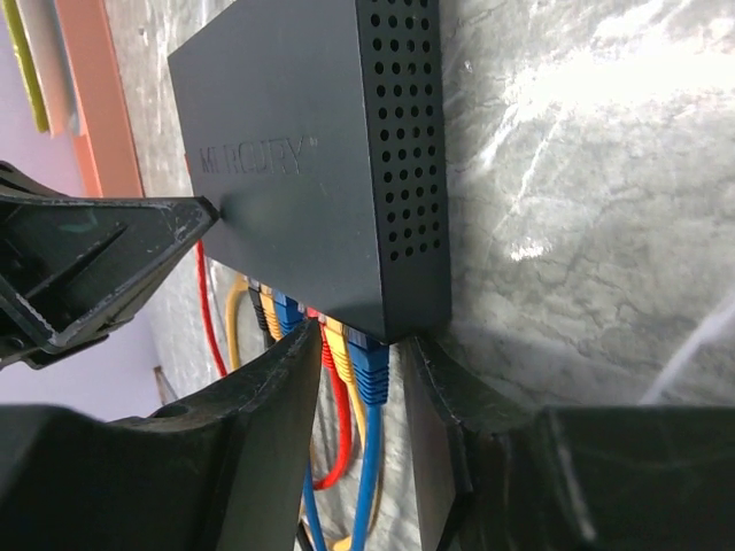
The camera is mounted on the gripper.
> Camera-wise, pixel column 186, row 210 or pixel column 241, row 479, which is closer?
Between pixel column 241, row 479 and pixel column 186, row 210, the nearer to the camera turns out to be pixel column 241, row 479.
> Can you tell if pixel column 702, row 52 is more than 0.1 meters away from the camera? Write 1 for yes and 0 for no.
0
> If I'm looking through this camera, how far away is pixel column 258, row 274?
Measured from the camera, pixel column 258, row 274 is 0.183 meters away.
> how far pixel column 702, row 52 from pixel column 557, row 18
The vector from pixel column 702, row 52 to pixel column 557, row 18 has a length of 0.028 meters.
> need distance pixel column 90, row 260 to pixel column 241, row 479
Straight-line distance, pixel column 90, row 260 to pixel column 241, row 479: 0.169 meters.
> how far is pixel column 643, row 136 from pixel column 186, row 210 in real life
Measured point to point, pixel column 186, row 210 and pixel column 643, row 136 are 0.174 meters apart.
